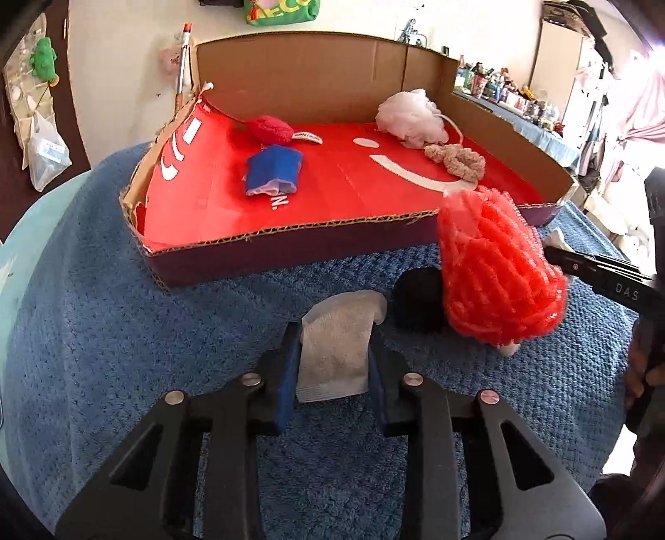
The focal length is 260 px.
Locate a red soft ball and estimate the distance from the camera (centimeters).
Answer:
(270, 128), 23.7 centimeters

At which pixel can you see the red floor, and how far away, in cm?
[326,197], 19.1 cm

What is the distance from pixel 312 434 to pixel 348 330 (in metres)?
0.049

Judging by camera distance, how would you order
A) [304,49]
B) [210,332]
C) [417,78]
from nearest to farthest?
[210,332], [304,49], [417,78]

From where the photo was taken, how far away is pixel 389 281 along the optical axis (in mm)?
146

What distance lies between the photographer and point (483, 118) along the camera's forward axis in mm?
249

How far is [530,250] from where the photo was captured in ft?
0.268

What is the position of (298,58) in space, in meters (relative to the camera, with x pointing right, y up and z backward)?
(-0.039, 0.255, -0.238)

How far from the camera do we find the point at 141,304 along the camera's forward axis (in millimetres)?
118

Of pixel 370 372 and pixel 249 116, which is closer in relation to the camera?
pixel 370 372

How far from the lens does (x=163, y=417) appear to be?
0.176 ft

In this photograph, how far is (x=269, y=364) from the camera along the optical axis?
3.41 inches

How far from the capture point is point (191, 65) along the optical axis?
187 mm

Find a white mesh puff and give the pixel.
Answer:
(411, 112)

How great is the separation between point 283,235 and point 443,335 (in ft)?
0.319

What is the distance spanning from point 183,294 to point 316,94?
294 mm

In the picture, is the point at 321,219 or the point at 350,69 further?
the point at 350,69

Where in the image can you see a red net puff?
(494,266)

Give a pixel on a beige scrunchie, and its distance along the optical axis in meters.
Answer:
(457,160), 0.239 meters

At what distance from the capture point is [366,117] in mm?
325

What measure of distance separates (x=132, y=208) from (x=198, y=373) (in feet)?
0.266

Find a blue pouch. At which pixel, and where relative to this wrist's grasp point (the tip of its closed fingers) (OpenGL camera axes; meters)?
(274, 170), offset (-0.043, 0.108, -0.056)

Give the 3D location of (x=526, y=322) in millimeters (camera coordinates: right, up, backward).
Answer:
(77, -23, -77)
